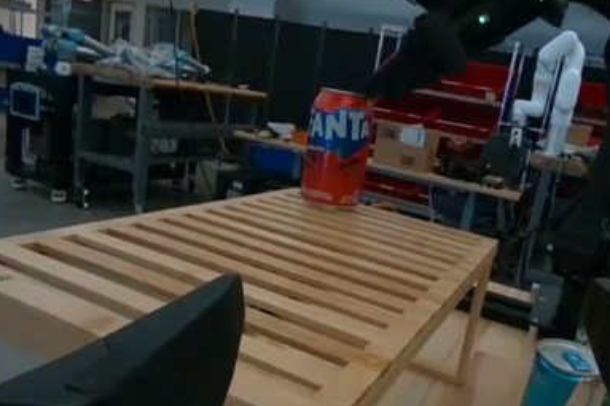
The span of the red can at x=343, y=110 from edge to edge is 6.2 cm.
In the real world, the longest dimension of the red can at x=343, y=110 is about 11.3 cm.
